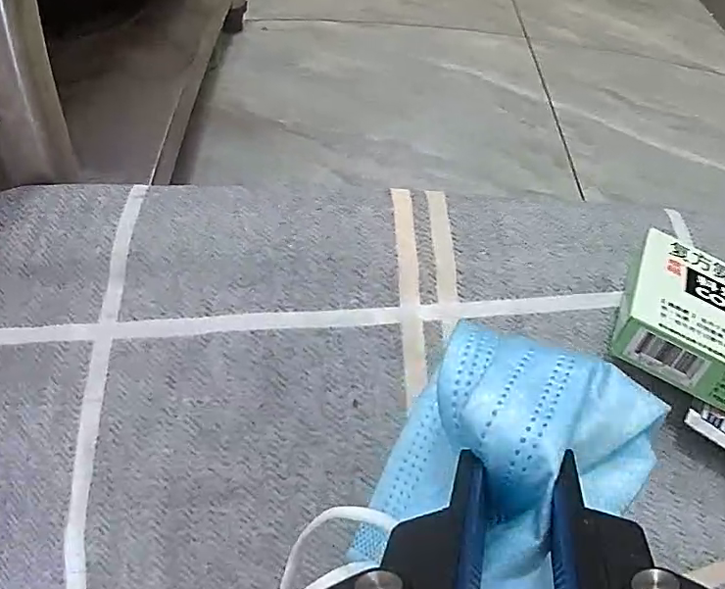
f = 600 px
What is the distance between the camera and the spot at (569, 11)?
87.7 cm
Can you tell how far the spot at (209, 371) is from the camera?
20.4 cm
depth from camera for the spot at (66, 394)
19.5 cm
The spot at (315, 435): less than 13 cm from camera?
no
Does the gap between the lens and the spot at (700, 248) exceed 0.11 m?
yes
